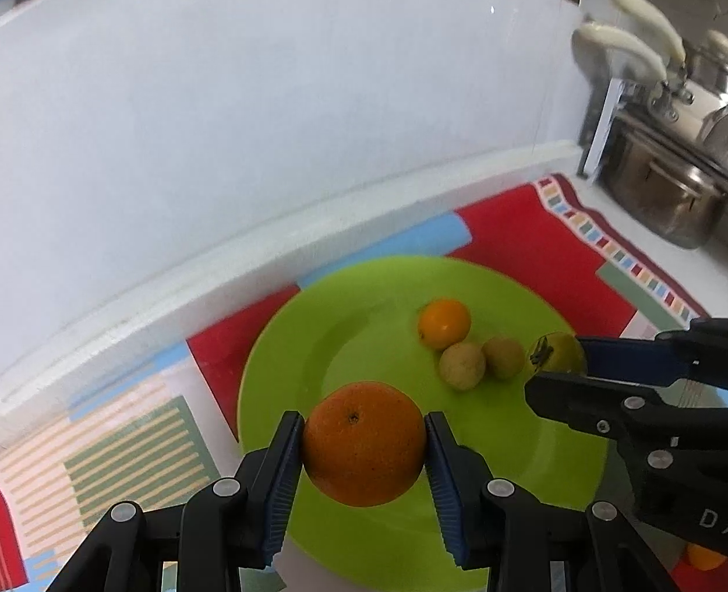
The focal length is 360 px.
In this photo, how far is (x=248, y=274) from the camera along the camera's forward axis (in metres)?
0.223

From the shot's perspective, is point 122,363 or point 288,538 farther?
point 122,363

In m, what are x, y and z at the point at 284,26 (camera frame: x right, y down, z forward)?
(-0.041, -0.144, 0.147)

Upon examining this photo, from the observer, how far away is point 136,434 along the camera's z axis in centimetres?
17.7

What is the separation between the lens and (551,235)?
316 mm

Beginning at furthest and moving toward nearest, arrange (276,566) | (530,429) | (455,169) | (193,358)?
(455,169) > (193,358) > (530,429) > (276,566)

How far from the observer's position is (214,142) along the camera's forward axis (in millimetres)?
169

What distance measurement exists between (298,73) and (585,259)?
294 mm

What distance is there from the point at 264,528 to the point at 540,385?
0.101 meters

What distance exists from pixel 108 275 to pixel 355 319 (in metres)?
0.160

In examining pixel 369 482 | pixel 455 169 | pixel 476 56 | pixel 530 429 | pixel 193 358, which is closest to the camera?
pixel 369 482

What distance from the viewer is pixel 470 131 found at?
0.283 metres

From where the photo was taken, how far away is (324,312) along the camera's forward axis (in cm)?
23.0

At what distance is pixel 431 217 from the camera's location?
29.6 cm

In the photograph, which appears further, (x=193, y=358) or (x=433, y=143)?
(x=433, y=143)

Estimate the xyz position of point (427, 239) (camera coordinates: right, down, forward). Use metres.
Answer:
(0.051, -0.046, 0.284)

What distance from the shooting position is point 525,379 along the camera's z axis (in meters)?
0.205

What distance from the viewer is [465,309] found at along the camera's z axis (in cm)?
21.5

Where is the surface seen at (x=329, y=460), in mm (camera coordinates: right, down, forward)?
(-9, 45, 90)

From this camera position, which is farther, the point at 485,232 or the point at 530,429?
the point at 485,232

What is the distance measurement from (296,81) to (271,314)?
0.485 ft

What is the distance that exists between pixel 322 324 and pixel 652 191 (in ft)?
1.398

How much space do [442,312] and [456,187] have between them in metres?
0.139
